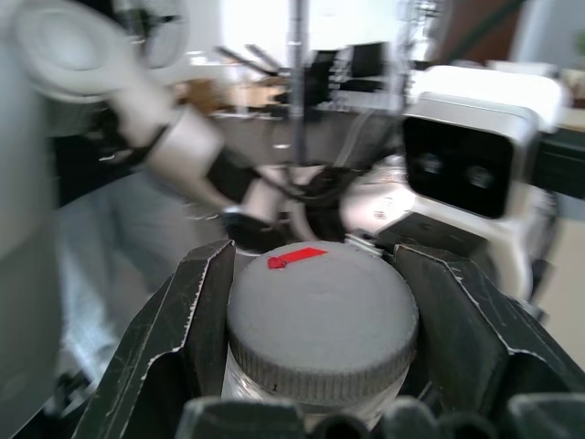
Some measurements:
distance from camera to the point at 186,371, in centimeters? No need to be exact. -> roughly 6 centimeters
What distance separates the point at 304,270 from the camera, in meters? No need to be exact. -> roughly 0.10 meters
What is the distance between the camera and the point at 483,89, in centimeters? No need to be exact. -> roughly 12 centimeters
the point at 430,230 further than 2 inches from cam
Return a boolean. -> true
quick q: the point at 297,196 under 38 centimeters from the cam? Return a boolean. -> true
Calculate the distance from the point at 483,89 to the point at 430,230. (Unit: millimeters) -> roughly 56 millimeters
